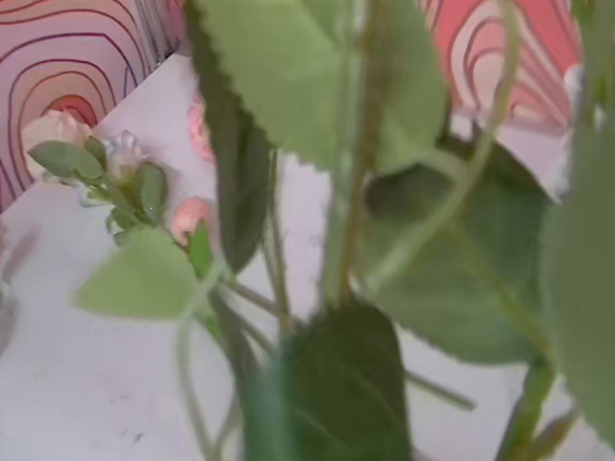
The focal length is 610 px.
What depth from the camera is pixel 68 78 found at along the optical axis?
0.73m

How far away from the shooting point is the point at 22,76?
670 mm

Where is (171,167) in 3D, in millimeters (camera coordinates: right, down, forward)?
(-151, -65, 641)

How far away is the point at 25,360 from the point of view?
0.50 meters

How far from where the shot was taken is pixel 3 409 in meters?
0.47

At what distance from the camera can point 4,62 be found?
643 mm

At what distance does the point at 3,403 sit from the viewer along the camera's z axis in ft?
1.57

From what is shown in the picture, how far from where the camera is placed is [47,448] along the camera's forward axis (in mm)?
451

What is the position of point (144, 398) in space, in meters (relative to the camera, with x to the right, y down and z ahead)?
(-0.129, 0.119, 0.470)

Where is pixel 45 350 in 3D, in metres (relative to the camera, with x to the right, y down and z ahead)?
(-0.228, 0.096, 0.507)

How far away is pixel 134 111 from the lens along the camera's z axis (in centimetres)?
72.2

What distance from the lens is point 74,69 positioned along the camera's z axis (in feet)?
2.40
